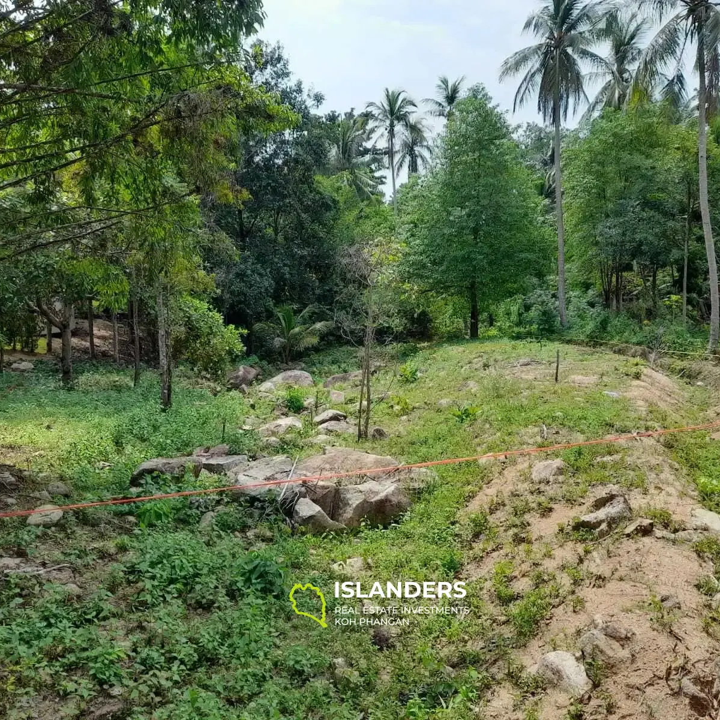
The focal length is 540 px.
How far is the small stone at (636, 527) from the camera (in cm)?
466.4
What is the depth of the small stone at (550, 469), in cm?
624.2
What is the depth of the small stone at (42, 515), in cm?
507.8
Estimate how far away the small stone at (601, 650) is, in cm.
360.2
